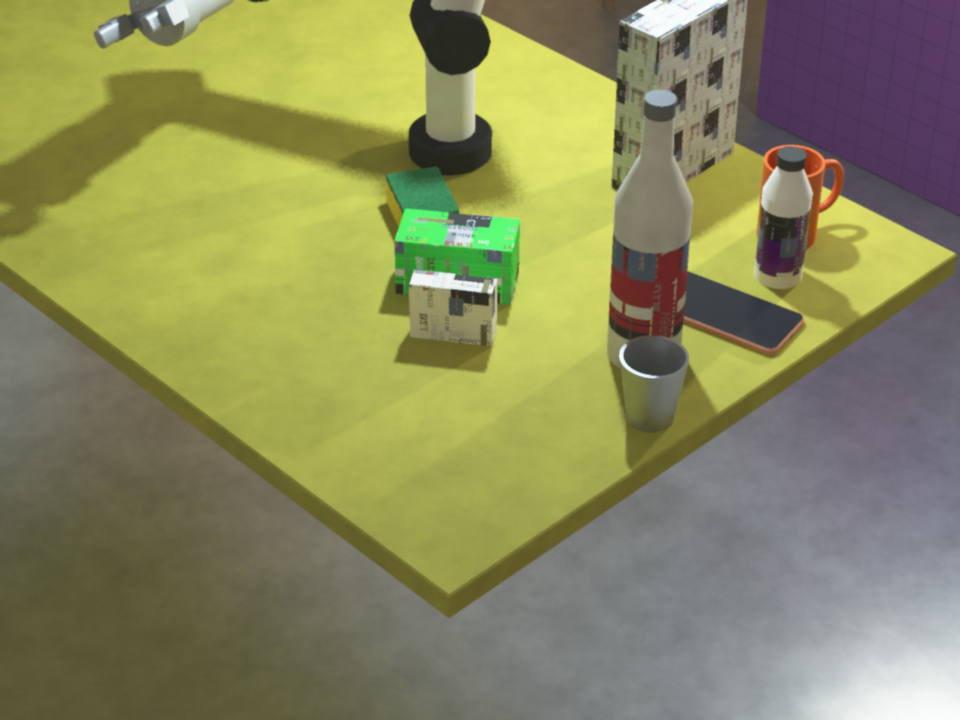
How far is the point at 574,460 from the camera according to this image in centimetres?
197.3

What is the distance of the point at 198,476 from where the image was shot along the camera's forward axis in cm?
302.7

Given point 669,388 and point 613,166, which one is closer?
point 669,388

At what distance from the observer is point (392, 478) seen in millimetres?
1952

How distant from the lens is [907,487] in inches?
118.66

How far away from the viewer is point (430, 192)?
7.452ft

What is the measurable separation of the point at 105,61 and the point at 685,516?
104.9 centimetres

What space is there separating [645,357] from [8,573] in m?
1.221

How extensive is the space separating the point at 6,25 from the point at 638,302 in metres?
1.053

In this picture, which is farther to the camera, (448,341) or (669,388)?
(448,341)

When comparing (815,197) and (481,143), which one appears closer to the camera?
(815,197)

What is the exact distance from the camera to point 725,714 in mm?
2664

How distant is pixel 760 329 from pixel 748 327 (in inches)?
0.49

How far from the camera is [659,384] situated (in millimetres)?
1958

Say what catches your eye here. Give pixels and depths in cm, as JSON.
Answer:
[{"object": "phone", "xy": [739, 315], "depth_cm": 214.4}, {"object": "bottle", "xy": [784, 222], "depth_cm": 214.2}]

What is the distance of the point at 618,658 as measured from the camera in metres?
2.741

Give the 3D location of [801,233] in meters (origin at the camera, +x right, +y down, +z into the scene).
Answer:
(0.338, -0.133, 2.157)

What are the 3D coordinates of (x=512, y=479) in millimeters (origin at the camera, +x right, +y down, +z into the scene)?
(31, 114, 1951)
